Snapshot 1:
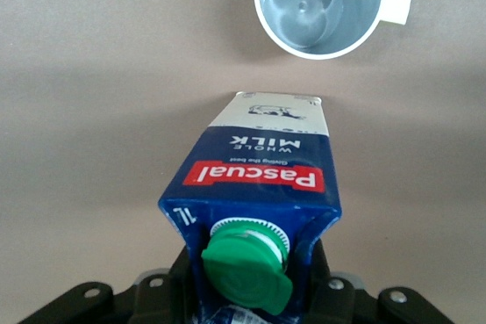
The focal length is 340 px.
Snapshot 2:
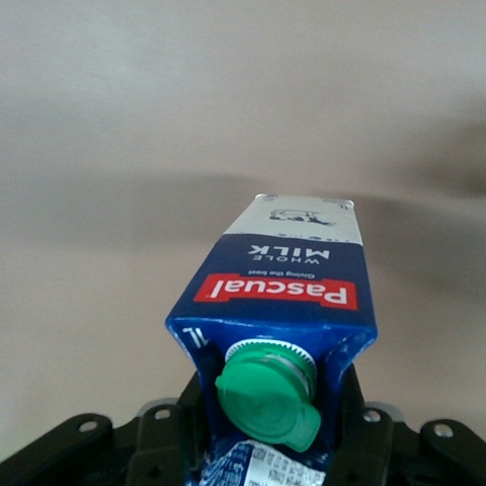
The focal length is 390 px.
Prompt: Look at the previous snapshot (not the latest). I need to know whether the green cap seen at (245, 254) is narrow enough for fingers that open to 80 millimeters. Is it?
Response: yep

